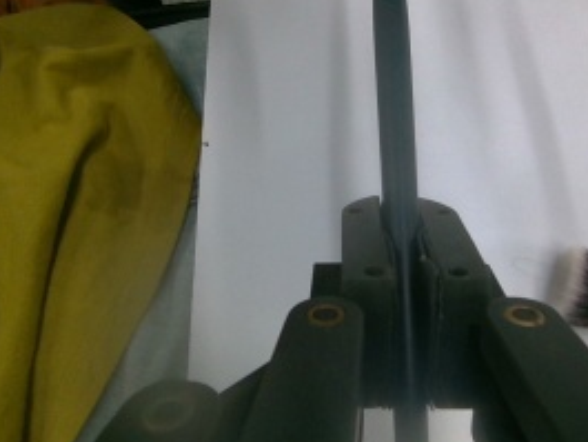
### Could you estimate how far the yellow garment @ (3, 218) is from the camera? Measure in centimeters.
about 25.1 cm

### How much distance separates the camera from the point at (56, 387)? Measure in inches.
about 9.7 in

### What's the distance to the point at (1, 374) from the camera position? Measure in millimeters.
about 240 mm

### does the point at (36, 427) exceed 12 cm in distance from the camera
yes

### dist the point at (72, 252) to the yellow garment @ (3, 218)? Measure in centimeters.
about 3.4 cm

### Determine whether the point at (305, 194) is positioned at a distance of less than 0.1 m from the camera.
no

